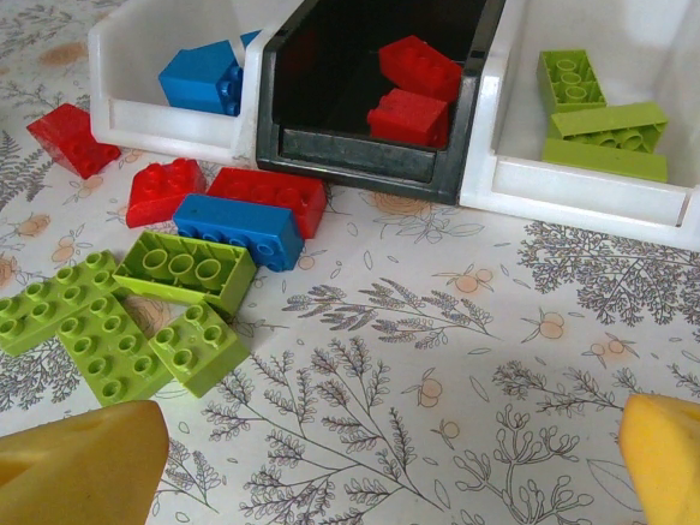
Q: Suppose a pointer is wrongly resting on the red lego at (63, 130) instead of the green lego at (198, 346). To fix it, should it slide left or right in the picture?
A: right
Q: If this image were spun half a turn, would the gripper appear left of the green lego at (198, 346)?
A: yes
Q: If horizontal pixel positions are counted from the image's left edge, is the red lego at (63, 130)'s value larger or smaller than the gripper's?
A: smaller
